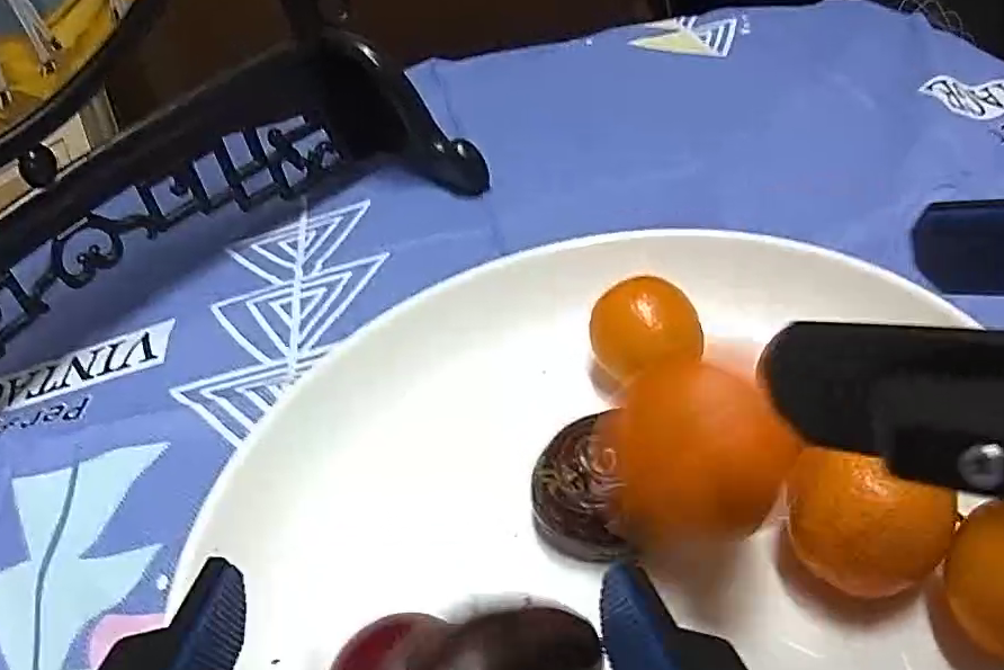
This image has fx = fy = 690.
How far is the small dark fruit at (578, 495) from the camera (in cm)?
18.6
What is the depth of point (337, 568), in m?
0.197
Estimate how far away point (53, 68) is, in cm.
26.5
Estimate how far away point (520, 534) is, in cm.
19.4
